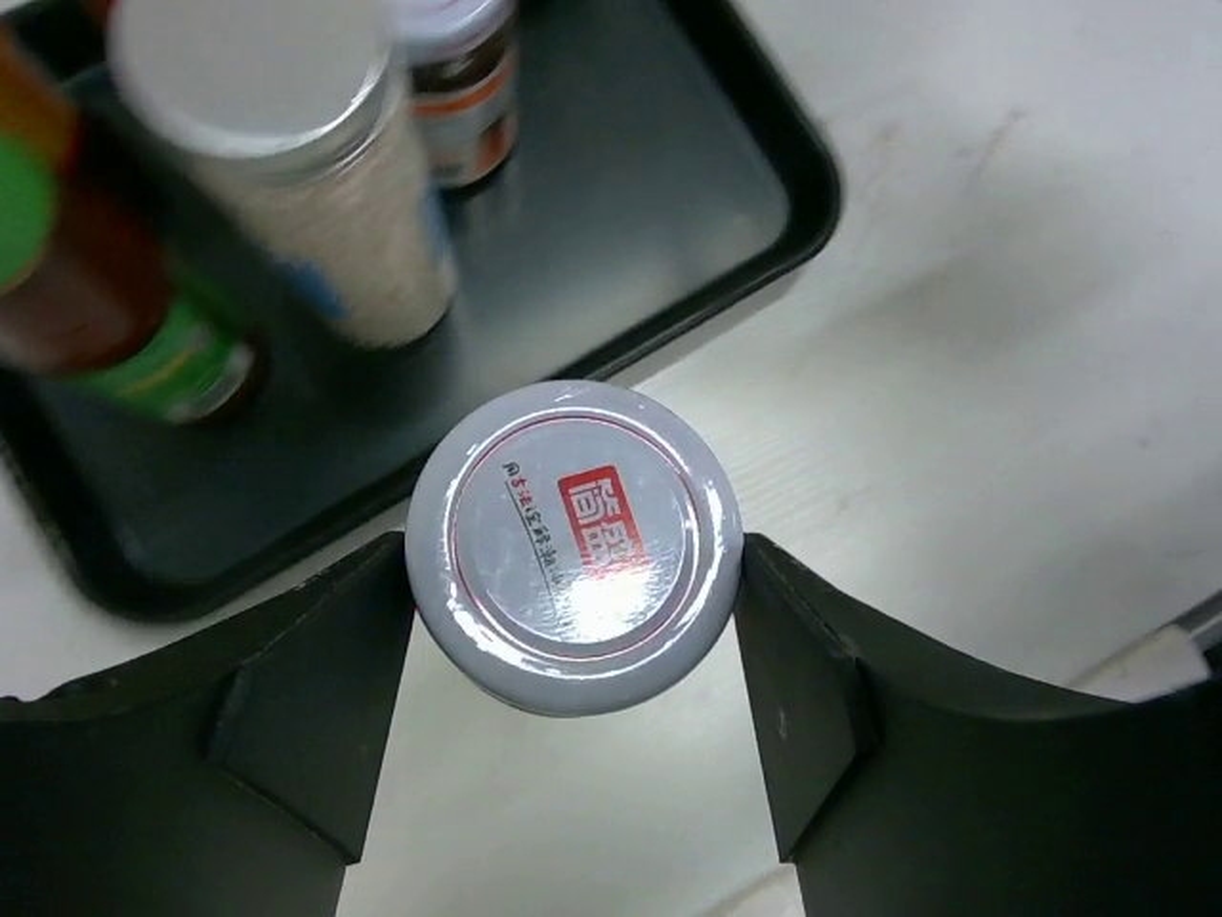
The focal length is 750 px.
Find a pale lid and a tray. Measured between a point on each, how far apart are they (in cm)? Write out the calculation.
Pale lid: at (575, 530), depth ≈ 13.3 cm
Tray: at (669, 182), depth ≈ 32.7 cm
Gap in the image plane ≈ 14.2 cm
Depth gap = 32.7 - 13.3 = 19.4 cm
Total distance = √(gap in the image plane² + depth gap²) = √(14.2² + 19.4²) = 24.0 cm
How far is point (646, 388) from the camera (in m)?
0.316
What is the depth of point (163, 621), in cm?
26.7
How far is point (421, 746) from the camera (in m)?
0.289
